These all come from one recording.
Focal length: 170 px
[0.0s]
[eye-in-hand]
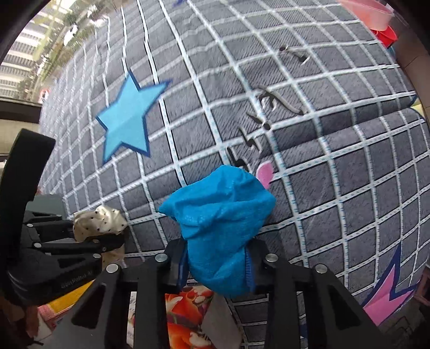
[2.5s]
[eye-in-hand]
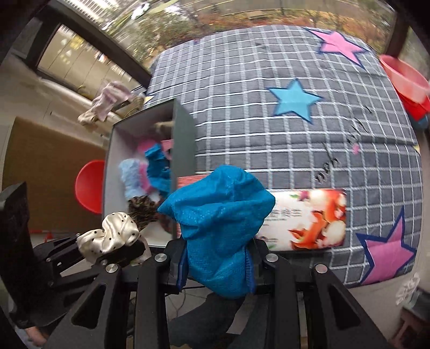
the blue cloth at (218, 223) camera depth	8.6 cm
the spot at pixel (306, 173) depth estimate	28.2 cm
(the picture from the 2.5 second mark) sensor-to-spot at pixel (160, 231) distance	36.2 cm
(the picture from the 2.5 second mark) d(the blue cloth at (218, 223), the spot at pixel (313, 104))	35.8 cm
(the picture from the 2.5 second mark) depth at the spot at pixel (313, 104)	29.2 cm
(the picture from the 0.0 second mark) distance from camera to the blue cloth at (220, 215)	8.9 cm
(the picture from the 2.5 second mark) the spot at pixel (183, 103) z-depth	40.4 cm
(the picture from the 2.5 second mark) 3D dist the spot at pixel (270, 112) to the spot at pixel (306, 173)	15.1 cm
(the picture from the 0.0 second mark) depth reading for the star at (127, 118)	16.6 cm
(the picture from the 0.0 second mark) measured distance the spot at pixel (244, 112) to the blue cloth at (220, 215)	9.0 cm
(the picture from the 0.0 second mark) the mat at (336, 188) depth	11.3 cm
